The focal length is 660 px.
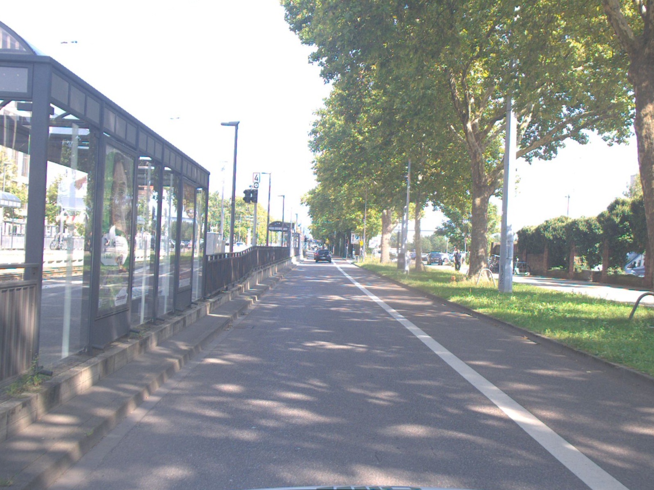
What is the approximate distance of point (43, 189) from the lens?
5.46 m

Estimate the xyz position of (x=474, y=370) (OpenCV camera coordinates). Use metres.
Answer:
(1.81, 1.47, 8.10)

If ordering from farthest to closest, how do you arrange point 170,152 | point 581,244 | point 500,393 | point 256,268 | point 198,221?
point 581,244 → point 256,268 → point 198,221 → point 170,152 → point 500,393

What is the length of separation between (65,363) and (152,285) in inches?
143

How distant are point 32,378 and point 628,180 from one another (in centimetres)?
6193

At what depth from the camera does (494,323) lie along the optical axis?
1336 cm

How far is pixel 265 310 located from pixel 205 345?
544cm

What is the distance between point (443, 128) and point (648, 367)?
79.0ft

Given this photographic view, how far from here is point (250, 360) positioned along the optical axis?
28.4 ft

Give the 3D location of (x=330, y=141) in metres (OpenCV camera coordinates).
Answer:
(0.19, -6.16, 41.35)

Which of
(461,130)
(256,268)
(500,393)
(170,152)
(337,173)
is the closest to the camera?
(500,393)

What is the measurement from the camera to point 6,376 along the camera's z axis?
4861 mm

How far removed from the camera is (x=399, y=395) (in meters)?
6.57

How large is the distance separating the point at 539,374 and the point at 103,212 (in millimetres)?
5312

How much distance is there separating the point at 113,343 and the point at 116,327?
219mm

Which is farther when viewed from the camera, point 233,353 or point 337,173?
point 337,173

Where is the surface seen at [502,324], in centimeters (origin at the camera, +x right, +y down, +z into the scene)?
(347, 150, 1306)

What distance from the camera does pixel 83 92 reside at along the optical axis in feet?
20.7

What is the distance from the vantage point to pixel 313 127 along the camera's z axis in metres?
43.8

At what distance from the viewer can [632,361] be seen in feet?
27.1

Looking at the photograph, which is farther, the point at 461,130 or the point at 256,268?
the point at 461,130

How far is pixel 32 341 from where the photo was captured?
17.4ft

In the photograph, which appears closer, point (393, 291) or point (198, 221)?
point (198, 221)
